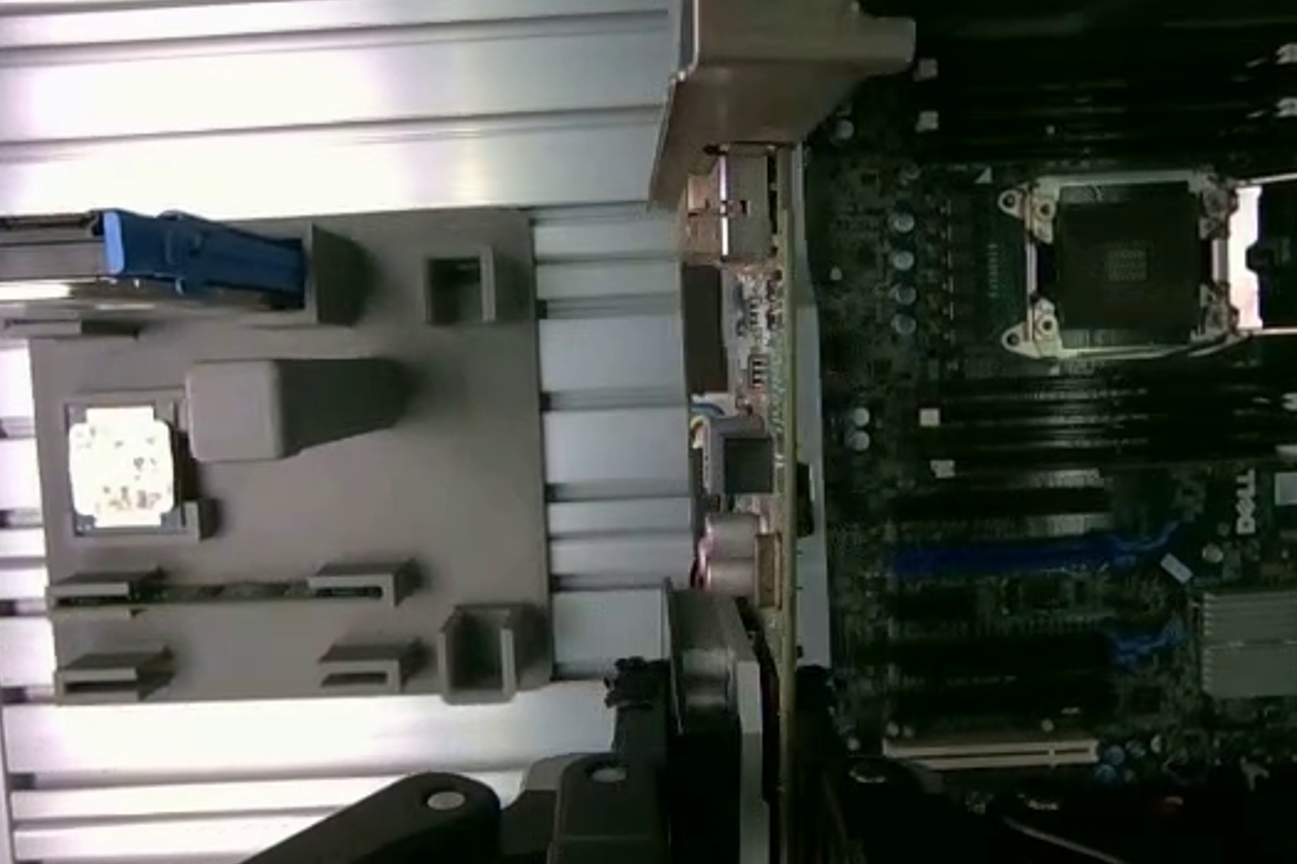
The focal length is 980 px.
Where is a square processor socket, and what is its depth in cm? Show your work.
Position in the image: (1122, 243)
Edges: (1027, 267), (1223, 261)
Size in the image = √((1223 − 1027)² + (267 − 261)²) = 196 px
Physical size ≈ 7.9 cm
Depth = focal length × physical size / size in the image = 980 × 7.9 / 196 = 39.5 cm
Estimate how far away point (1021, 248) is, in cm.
39.6
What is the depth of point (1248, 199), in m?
0.383
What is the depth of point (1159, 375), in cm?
39.9
